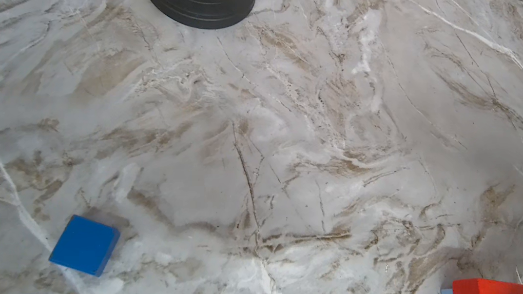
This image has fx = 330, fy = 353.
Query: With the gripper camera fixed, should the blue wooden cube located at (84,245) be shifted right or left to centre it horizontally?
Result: Right
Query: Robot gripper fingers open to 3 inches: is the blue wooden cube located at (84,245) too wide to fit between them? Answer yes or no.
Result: No
